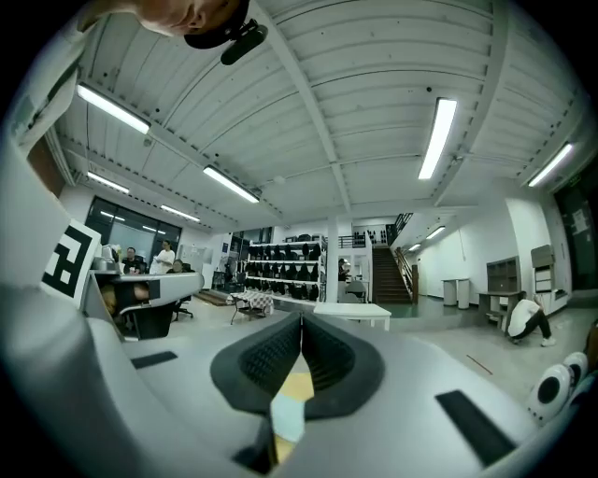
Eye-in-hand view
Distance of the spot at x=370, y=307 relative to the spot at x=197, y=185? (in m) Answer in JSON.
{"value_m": 4.12}
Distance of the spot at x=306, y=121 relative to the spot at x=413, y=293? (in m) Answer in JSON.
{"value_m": 5.28}
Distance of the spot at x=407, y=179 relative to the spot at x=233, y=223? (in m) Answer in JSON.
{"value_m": 5.29}
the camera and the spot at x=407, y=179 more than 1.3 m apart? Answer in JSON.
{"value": true}
